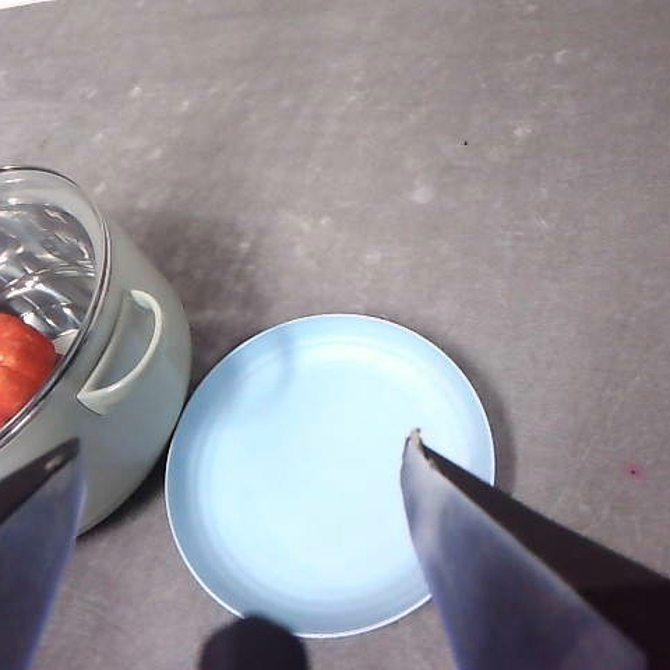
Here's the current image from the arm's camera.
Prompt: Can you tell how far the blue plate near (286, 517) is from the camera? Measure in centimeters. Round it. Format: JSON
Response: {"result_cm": 39}

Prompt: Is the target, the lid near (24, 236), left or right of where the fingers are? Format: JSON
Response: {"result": "left"}

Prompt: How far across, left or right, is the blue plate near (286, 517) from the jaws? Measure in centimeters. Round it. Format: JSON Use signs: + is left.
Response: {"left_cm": -3}

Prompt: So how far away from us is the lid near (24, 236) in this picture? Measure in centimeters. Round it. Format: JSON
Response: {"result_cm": 46}

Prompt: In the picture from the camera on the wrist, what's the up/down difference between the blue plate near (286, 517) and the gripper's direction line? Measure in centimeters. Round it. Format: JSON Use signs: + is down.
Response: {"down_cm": 17}

